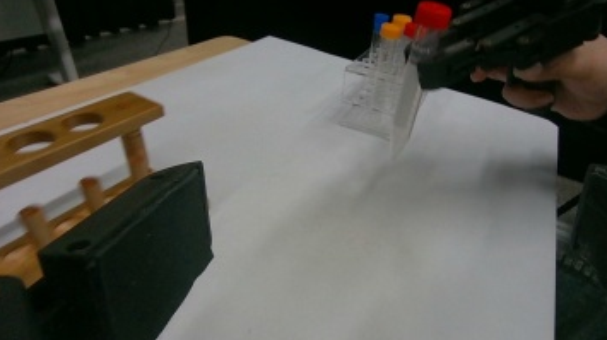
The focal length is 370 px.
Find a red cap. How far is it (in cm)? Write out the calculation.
Pixel: (431, 17)
Edges: (418, 10), (449, 20)
Size in pixels = √((449 - 418)² + (20 - 10)²) = 33 px
True size ≈ 2.2 cm
Depth = focal length · true size / size in pixels = 370 · 2.2 / 33 = 24.7 cm
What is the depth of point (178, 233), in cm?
7.5
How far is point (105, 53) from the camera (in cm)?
196.0
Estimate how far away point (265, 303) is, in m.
0.24
